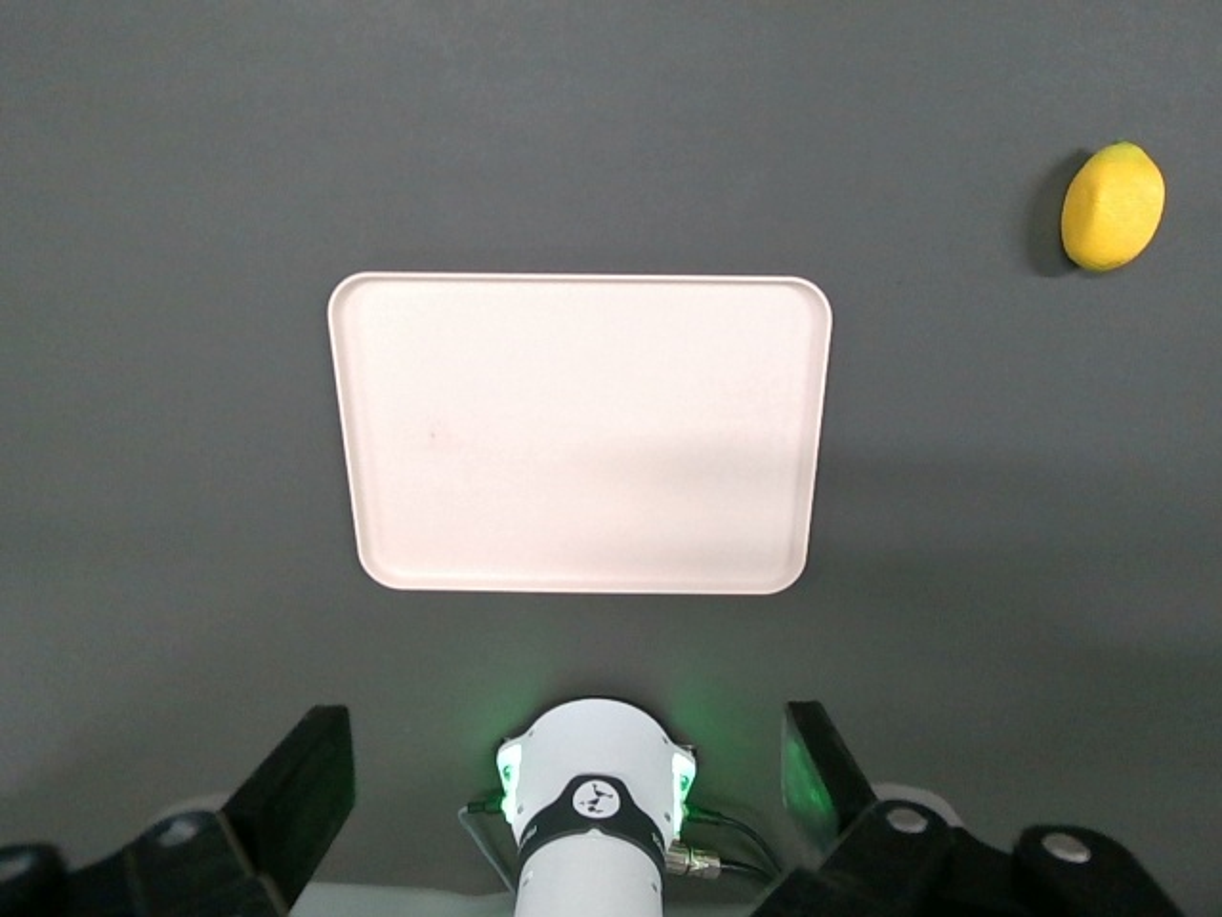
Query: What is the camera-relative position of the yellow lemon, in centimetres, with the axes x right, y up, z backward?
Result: (32.5, 17.1, -48.2)
